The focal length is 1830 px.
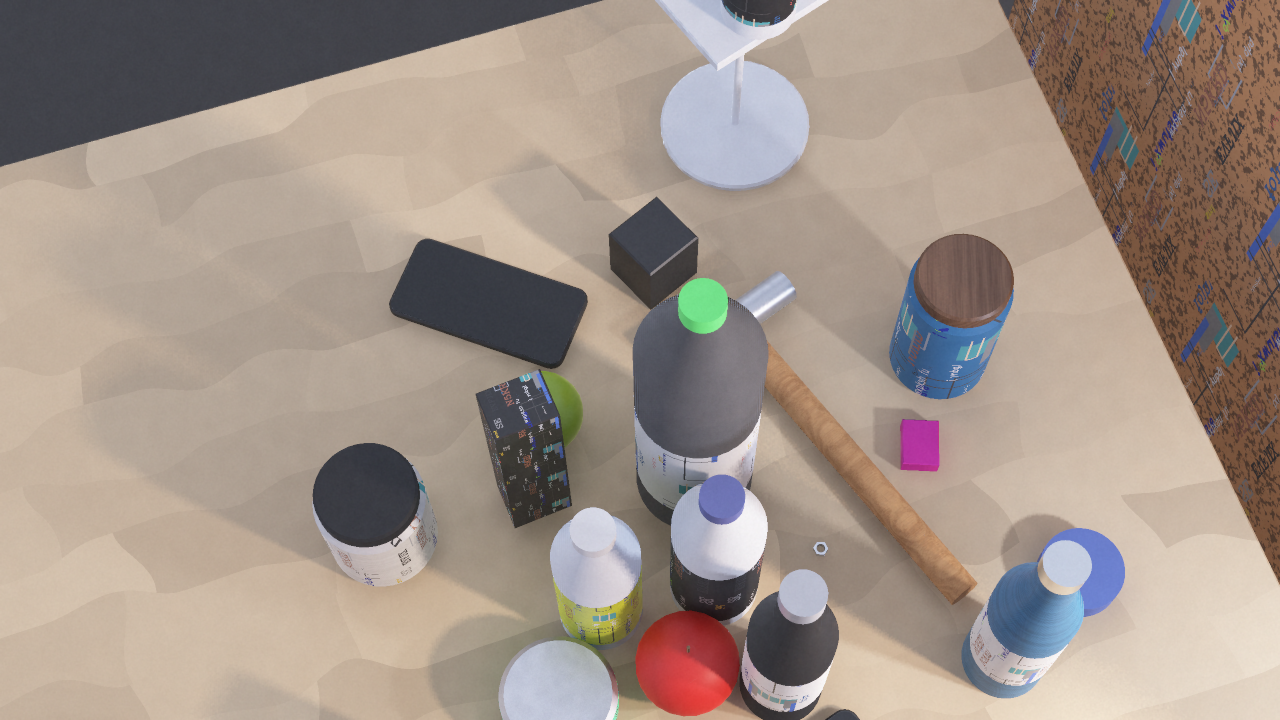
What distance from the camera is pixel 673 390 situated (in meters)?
1.157

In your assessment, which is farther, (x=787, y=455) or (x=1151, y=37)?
(x=1151, y=37)

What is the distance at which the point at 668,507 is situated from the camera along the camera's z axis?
134.3 cm

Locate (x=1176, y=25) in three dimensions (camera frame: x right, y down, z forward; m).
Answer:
(0.436, -0.272, 1.487)

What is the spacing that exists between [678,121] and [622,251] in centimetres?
15.9

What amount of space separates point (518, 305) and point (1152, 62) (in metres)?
0.579

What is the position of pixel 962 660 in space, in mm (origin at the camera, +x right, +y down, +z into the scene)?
(235, 219, 1333)

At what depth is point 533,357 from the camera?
4.682ft

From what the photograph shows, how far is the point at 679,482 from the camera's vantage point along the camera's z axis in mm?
1285

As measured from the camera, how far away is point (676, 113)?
4.968 ft

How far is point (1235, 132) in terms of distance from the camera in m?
1.442

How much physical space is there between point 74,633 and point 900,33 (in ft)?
2.699

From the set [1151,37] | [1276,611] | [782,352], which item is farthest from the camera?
[1151,37]

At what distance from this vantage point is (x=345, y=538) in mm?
1271

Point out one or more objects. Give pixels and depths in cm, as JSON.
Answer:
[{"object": "bottle", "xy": [1027, 621], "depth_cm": 118.2}, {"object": "phone", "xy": [489, 303], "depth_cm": 144.6}]

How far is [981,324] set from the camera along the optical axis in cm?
129.7

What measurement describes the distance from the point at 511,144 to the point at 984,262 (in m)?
0.423

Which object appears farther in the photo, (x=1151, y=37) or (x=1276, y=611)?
(x=1151, y=37)
